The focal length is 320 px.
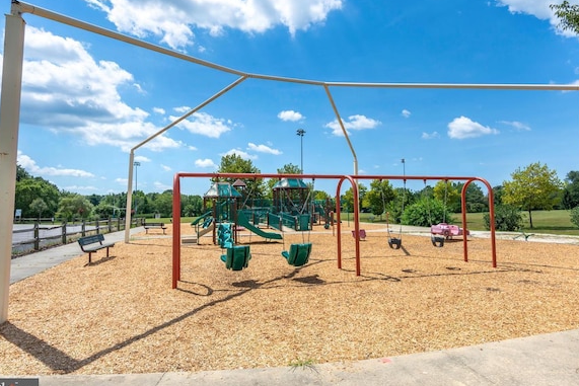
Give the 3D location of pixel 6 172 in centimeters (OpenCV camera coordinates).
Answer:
(-433, -31, 500)

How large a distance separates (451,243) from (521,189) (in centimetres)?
2187

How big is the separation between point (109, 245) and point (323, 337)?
9.37 m

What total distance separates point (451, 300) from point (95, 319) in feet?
20.1

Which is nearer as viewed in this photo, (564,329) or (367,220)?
(564,329)

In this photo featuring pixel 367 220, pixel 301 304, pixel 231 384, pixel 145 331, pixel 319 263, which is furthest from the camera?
pixel 367 220

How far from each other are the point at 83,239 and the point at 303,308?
329 inches

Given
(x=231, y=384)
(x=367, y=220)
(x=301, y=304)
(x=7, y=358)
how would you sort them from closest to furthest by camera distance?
1. (x=231, y=384)
2. (x=7, y=358)
3. (x=301, y=304)
4. (x=367, y=220)

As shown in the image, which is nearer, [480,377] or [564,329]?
[480,377]

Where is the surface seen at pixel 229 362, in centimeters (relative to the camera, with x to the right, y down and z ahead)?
(-68, 192, 373)

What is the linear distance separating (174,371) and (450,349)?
320 cm

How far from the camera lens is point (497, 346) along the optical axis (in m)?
3.95

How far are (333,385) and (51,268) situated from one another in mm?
9480

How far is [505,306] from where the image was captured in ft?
18.3

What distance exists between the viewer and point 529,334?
4.40 metres

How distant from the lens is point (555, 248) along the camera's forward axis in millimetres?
12557

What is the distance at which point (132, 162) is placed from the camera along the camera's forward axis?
14.8 m

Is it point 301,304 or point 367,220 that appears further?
point 367,220

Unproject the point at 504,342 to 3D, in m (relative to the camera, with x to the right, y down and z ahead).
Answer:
(2.70, 1.88, 4.07)

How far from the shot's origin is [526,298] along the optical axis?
605 cm

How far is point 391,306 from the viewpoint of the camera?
18.7ft

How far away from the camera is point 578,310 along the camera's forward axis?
5.35 m

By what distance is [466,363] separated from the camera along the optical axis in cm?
353
